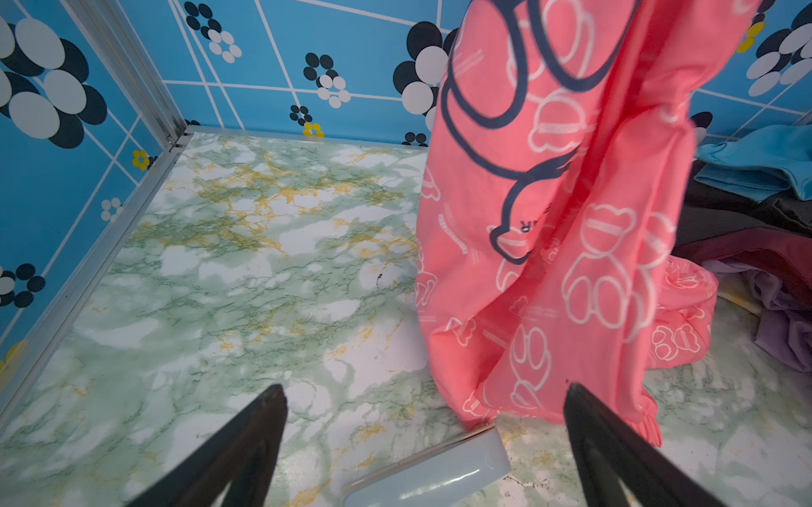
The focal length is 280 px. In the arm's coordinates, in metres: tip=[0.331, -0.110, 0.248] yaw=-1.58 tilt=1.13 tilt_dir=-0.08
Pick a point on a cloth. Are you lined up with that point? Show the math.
Cloth: at (562, 148)
Spot straight below the gripper: (383, 448)
Gap right in the image ≈ 0.067 m
Gap up in the image ≈ 0.099 m
Image right, in the arm's axes = (cos(yaw), sin(yaw)) = (cos(-1.58), sin(-1.58)) = (-0.009, -1.000)
Image up, in the arm's axes = (-sin(yaw), cos(yaw)) = (1.000, -0.009)
Move = gap right · image right + gap up · image up = 0.067 · (-0.009, -1.000) + 0.099 · (1.000, -0.009) = (0.098, -0.068) m
New position = tip + move = (0.331, -0.110) + (0.098, -0.068) = (0.429, -0.178) m
Length of the move = √(0.098² + (-0.068)²) = 0.119 m
Lined up (within 0.02 m)? 0.119 ≥ 0.02, so no
